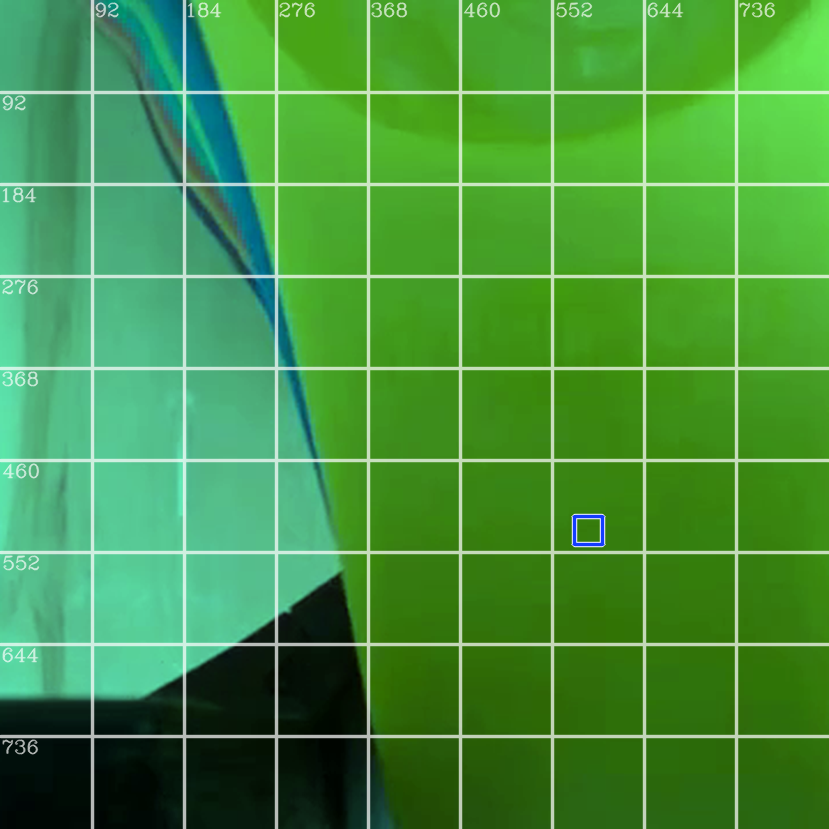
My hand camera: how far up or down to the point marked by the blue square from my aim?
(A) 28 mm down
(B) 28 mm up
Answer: B
